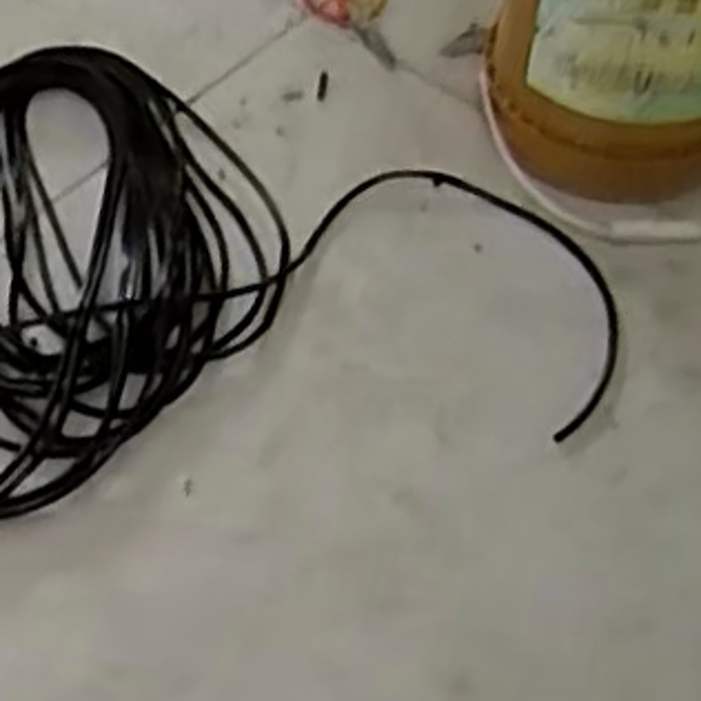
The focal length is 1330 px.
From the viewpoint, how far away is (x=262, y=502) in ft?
4.089

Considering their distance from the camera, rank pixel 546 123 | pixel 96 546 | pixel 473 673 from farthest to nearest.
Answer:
pixel 546 123 → pixel 96 546 → pixel 473 673

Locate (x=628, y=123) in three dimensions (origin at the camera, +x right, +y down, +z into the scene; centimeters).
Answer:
(28.6, -23.4, 136.7)

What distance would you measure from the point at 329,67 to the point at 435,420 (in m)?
0.463

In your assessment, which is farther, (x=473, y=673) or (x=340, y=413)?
(x=340, y=413)

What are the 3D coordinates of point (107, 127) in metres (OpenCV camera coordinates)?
(-0.275, -0.253, 1.509)

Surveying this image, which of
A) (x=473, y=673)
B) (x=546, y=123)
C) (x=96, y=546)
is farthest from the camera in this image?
(x=546, y=123)

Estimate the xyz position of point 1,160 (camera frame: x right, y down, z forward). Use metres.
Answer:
(-0.380, -0.206, 1.450)

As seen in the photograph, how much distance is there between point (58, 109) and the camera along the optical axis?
1492 millimetres

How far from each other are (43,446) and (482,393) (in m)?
0.421

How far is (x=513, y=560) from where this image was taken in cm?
123.4

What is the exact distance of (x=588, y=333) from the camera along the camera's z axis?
1327 mm

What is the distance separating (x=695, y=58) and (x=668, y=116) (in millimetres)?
80

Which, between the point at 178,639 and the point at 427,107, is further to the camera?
the point at 427,107

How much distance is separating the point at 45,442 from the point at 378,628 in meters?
0.362

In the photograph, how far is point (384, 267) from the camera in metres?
1.360

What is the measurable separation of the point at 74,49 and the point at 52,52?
0.025 metres

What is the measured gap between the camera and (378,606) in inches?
45.85

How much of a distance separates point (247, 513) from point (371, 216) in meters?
0.351

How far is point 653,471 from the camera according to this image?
127.0 centimetres

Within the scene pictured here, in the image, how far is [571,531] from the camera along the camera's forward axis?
1.233 meters

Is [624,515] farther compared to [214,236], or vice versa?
[214,236]

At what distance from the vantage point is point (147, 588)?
1.195 meters
